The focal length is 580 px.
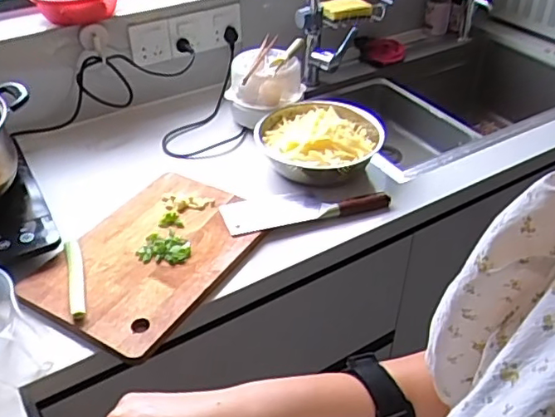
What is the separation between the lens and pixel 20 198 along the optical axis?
3.284 feet

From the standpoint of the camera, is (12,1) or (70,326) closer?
(70,326)

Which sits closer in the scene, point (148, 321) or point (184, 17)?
point (148, 321)

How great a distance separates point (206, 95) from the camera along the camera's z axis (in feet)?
4.363

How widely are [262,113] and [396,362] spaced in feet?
2.668

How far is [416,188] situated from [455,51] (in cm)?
59.9

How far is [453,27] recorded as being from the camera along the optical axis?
4.908ft

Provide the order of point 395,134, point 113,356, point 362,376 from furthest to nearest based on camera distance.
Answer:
1. point 395,134
2. point 113,356
3. point 362,376

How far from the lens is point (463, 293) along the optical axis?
0.314 m

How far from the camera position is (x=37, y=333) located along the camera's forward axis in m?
0.773

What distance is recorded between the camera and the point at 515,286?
302 millimetres

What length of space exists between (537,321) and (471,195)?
85.0cm

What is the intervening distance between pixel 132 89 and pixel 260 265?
601 millimetres

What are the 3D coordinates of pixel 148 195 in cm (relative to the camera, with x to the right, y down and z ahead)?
(-22.8, -2.3, 102.5)

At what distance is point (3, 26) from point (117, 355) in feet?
2.517

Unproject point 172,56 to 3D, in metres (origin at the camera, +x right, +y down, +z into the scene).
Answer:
(-0.227, -0.329, 1.264)

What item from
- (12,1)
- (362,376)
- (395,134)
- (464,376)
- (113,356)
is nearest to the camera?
(464,376)

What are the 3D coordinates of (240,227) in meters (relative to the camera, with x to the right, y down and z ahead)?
(-0.059, 0.030, 0.941)

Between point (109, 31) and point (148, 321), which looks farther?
point (109, 31)

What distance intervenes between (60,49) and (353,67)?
0.670 meters

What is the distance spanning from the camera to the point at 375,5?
128.0 cm

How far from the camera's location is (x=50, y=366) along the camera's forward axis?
2.485 feet

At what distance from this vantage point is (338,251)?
95.2cm
